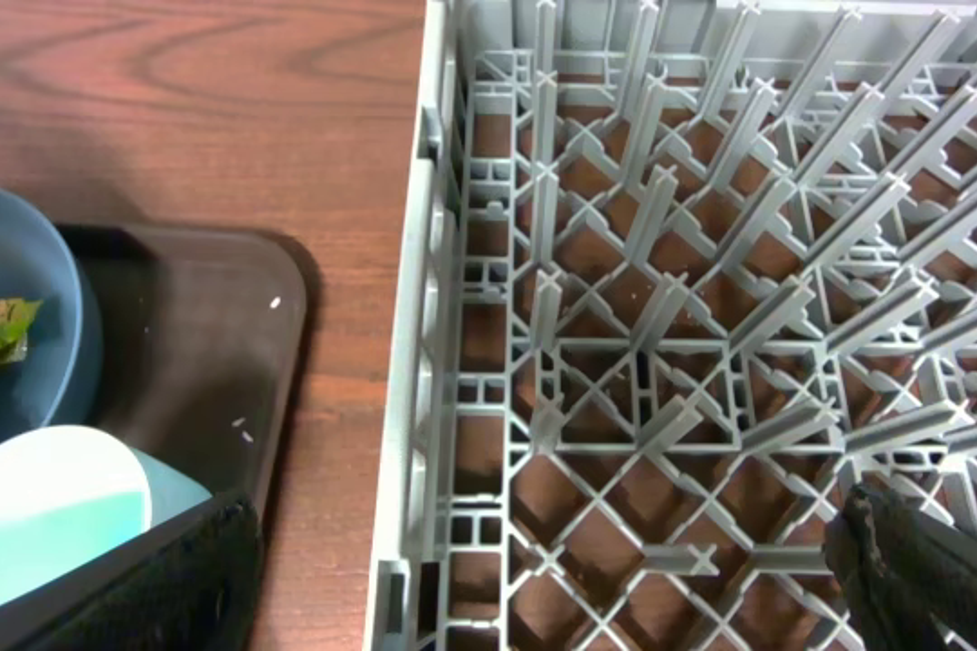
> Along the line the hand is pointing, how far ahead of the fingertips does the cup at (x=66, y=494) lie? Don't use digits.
Eleven centimetres
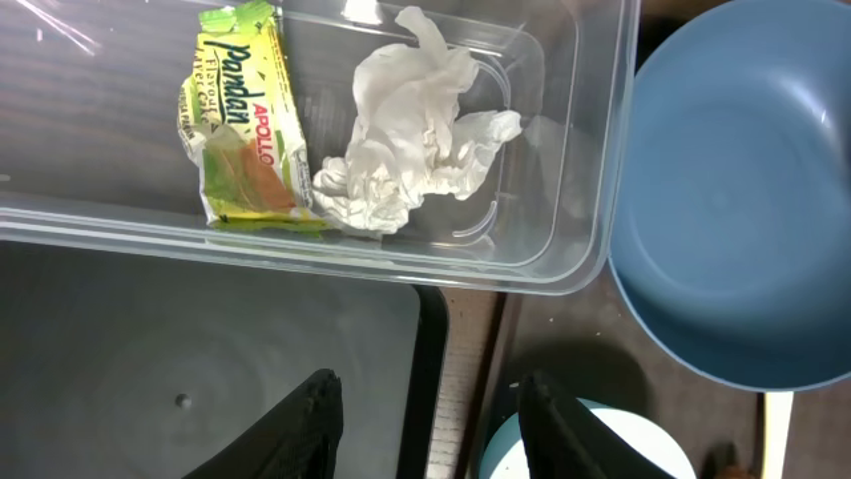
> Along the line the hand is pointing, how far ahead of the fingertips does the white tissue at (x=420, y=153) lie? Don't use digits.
Thirteen centimetres
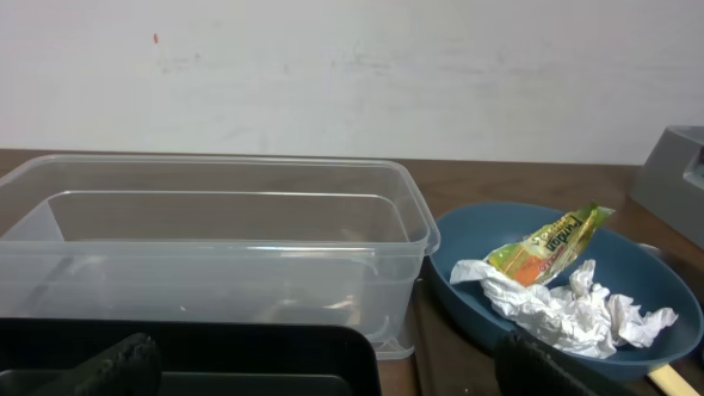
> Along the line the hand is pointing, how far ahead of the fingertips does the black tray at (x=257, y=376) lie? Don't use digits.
Twelve centimetres
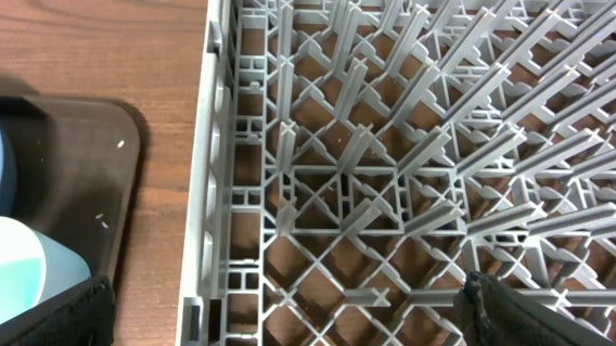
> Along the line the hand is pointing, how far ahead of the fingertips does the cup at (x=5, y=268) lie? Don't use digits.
Eleven centimetres
